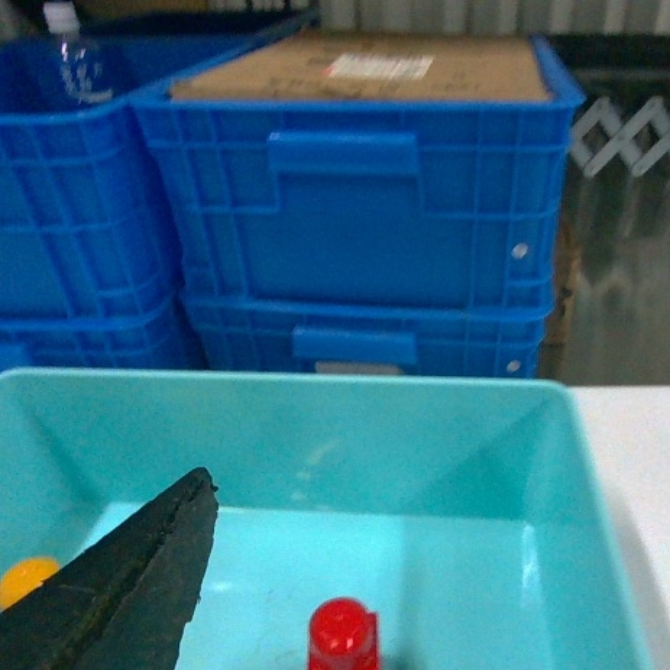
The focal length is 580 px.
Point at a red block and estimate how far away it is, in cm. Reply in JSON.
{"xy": [343, 646], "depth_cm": 23.5}
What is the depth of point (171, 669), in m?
0.086
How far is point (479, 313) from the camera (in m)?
0.467
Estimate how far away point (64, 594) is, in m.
0.069
